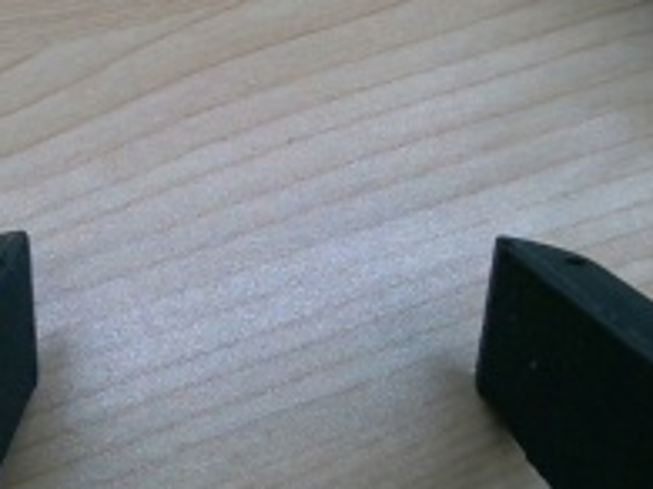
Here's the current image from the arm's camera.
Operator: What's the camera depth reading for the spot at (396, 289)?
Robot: 4.8 in
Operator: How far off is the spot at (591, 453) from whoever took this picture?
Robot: 3.1 in
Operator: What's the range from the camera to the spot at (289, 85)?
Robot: 5.4 in
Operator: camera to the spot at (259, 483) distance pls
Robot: 4.1 in
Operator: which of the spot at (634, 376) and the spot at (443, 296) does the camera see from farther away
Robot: the spot at (443, 296)
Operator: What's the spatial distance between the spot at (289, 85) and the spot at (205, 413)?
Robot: 2.5 in
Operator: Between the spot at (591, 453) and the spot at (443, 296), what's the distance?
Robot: 1.9 in
